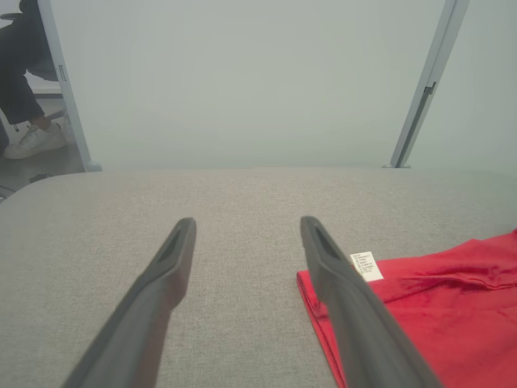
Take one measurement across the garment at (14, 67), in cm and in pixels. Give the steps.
True size ≈ 43.5 cm
Edges: (4, 27), (27, 119)
Size in the image = √((27 - 4)² + (119 - 27)²) = 95 px
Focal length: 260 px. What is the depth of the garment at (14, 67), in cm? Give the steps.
Depth = focal length · true size / size in the image = 260 · 43.5 / 95 = 119.1 cm
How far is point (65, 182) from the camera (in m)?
0.438
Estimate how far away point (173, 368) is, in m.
0.212
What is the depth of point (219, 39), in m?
0.644
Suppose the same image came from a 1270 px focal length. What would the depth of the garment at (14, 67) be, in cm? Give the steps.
Depth = focal length · true size / size in the image = 1270 · 43.5 / 95 = 581.5 cm
